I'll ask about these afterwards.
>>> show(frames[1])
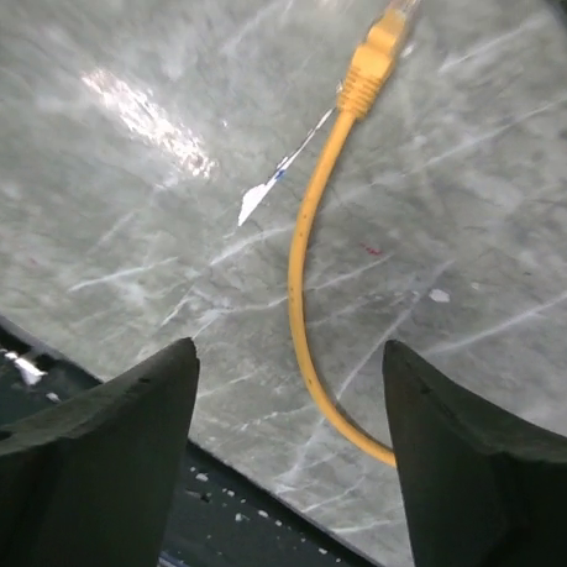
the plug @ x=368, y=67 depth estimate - 0.164m
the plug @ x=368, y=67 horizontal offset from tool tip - Right 0.026m
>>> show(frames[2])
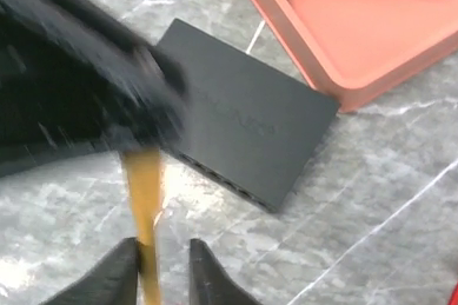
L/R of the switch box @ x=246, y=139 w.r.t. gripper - Right
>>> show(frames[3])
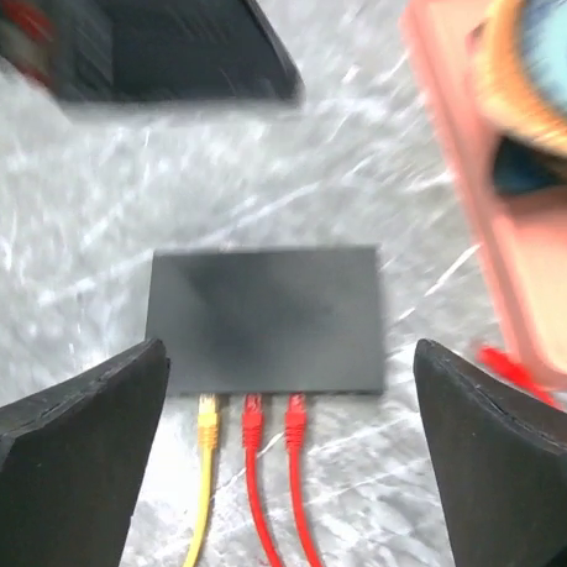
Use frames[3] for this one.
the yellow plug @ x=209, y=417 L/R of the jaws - Left
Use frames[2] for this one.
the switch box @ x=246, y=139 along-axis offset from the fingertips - 0.189m
